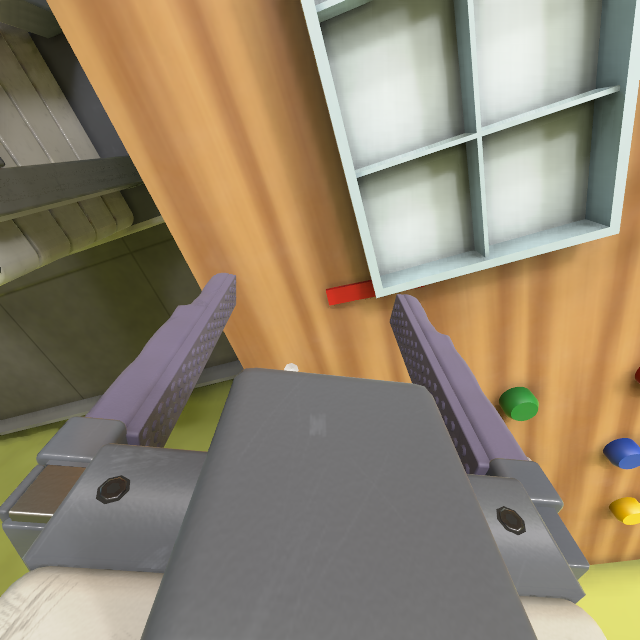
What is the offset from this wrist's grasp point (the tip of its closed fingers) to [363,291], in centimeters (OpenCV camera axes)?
(4.3, -1.6, 13.6)

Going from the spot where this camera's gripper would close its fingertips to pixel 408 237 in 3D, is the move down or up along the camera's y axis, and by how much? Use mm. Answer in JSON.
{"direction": "up", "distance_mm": 59}

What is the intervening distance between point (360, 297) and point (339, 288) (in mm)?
22

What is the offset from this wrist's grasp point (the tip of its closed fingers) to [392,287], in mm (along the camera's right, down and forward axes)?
(63, -16, 103)

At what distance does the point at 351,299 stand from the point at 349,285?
0.01 m

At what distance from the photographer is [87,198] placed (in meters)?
0.64

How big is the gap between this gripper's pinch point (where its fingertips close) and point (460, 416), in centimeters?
9.4

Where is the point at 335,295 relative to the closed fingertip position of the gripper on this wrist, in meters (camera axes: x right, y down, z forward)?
(0.017, -0.012, 0.139)

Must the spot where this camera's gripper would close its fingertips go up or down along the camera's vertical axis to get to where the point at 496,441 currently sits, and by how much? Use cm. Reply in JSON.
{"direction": "down", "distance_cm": 4.3}

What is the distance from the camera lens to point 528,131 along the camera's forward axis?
237 mm

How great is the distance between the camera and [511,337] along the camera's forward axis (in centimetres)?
33.0

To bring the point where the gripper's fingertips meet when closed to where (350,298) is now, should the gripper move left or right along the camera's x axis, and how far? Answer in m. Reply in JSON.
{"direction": "right", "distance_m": 0.031}

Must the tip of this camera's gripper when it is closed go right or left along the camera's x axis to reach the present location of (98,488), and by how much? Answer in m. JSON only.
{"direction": "left", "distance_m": 0.034}

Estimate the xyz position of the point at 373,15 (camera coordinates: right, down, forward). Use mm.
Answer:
(34, -194, 208)

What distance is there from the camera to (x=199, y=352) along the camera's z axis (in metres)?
0.11

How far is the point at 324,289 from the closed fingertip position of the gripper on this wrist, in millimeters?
141

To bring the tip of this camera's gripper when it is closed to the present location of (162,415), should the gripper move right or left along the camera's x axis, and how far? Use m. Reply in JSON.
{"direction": "left", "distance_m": 0.040}

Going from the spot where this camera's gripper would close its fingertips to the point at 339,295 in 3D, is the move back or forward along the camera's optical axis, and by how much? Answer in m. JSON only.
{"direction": "forward", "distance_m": 0.138}

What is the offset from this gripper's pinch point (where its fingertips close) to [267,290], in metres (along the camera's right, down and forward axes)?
(-0.048, -0.017, 0.142)

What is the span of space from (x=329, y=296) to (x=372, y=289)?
0.133 ft
